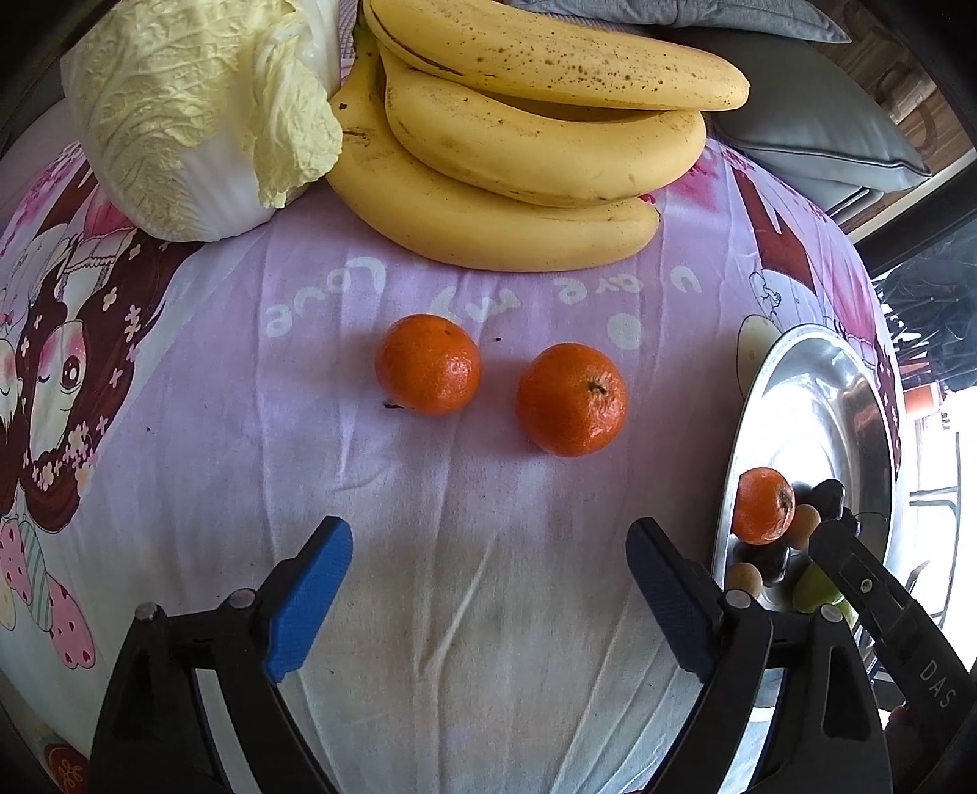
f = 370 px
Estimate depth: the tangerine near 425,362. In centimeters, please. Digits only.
12.8
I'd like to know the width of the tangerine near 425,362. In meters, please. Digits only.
0.040
